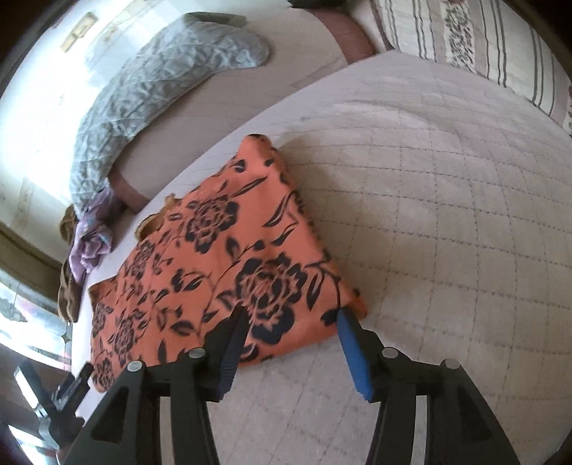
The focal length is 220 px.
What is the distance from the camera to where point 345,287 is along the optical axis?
0.127 metres

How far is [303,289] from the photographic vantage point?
5.43 inches

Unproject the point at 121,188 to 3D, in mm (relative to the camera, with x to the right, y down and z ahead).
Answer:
(-448, -161, 453)

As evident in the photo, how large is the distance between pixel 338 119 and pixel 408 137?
0.106 metres

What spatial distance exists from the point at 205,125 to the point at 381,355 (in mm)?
499

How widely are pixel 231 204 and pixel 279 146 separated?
128 mm

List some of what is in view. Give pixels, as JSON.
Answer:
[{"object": "striped cushion", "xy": [483, 39]}]

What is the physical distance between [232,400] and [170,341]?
0.266 ft

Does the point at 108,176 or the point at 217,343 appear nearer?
the point at 217,343

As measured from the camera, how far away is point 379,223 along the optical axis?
0.556 feet

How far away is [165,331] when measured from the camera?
0.613 ft

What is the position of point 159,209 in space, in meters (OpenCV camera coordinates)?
(-0.274, -0.084, 0.409)

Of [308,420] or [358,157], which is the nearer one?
[308,420]

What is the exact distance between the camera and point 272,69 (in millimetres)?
341

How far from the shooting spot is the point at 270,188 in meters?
0.199

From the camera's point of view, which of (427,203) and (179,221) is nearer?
(427,203)

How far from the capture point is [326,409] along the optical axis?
121 mm

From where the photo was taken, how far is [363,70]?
30.6 cm
